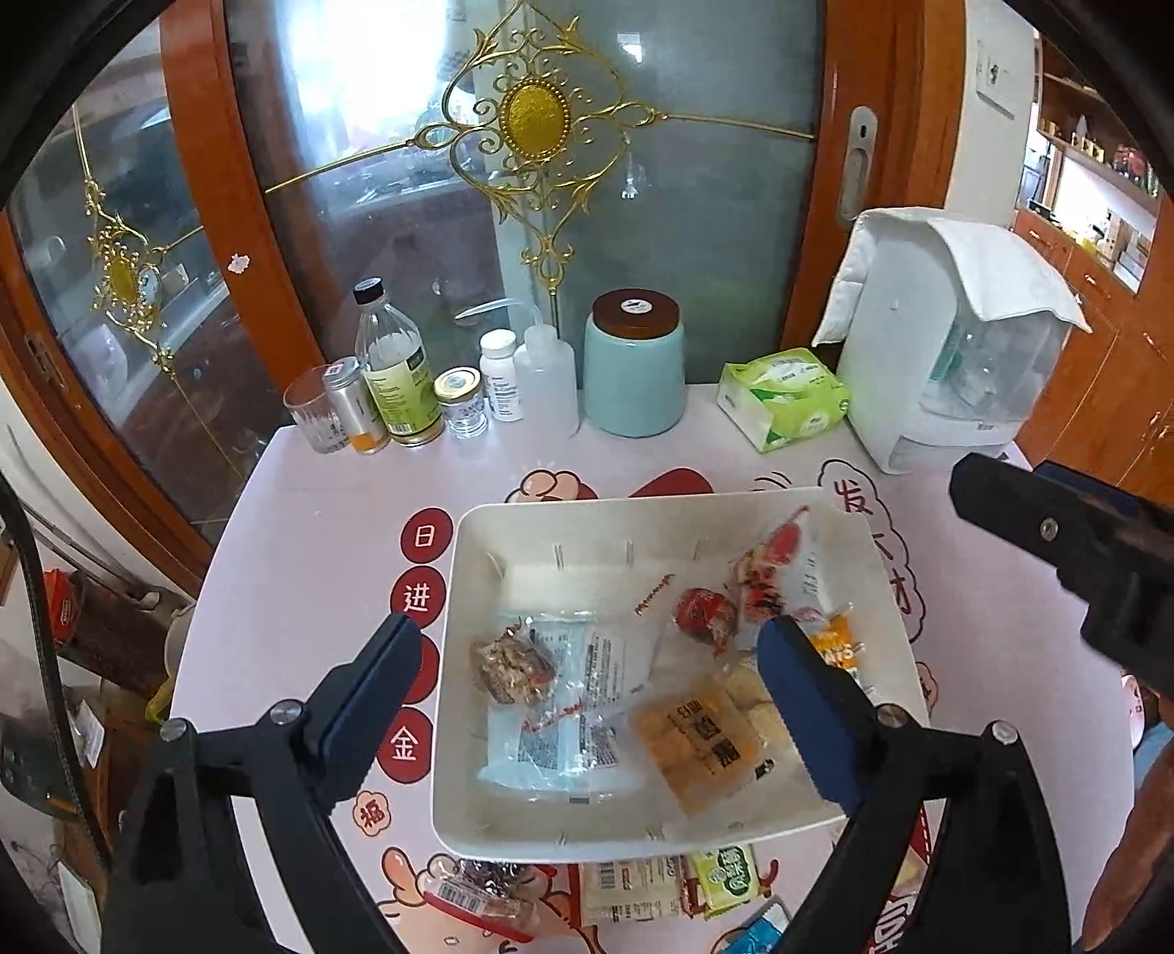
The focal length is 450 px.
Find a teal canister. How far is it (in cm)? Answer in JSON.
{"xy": [633, 339], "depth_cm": 40.4}
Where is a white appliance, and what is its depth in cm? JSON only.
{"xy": [943, 382], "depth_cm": 37.6}
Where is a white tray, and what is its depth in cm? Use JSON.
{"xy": [585, 555], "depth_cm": 38.3}
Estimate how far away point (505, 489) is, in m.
0.460
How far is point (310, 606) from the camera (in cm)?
38.0
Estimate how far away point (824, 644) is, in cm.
29.8
